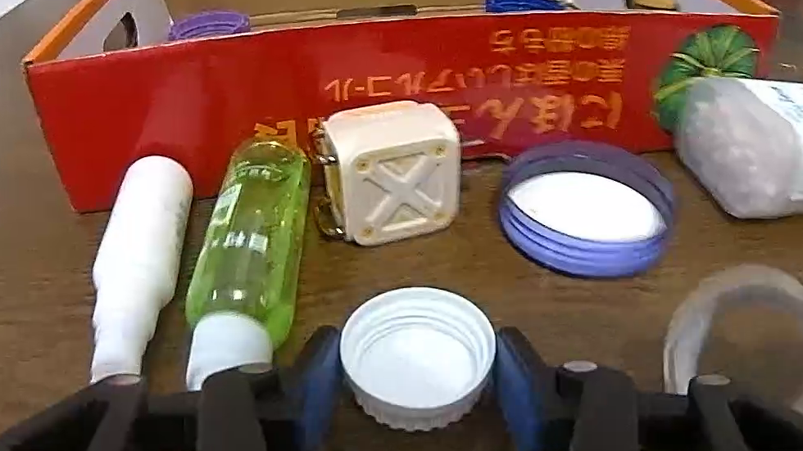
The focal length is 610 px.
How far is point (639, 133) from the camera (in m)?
0.261
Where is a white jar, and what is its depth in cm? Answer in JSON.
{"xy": [785, 146], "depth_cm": 20.4}
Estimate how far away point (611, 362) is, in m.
0.171
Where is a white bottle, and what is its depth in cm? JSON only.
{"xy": [142, 244], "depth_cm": 17.8}
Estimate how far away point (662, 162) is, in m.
0.263
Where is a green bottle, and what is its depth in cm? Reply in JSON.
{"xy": [252, 236], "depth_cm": 17.6}
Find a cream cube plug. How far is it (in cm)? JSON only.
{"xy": [396, 174], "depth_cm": 20.3}
